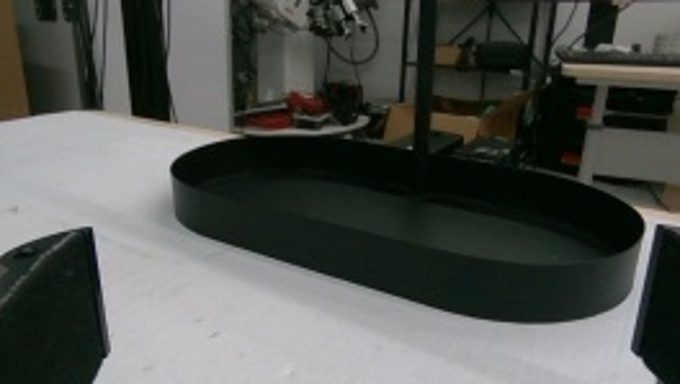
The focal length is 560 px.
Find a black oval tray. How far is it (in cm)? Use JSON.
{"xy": [495, 243], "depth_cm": 33.6}
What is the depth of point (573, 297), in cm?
24.7
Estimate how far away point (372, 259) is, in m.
0.275
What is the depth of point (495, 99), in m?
2.870
